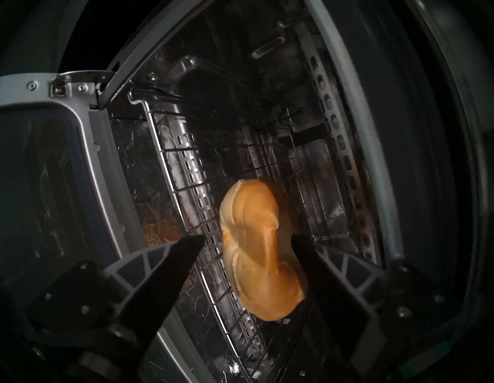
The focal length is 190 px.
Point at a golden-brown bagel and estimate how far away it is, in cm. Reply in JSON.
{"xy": [258, 222], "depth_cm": 11.0}
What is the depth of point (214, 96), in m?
0.177
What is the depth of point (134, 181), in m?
0.160
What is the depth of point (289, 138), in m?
0.361
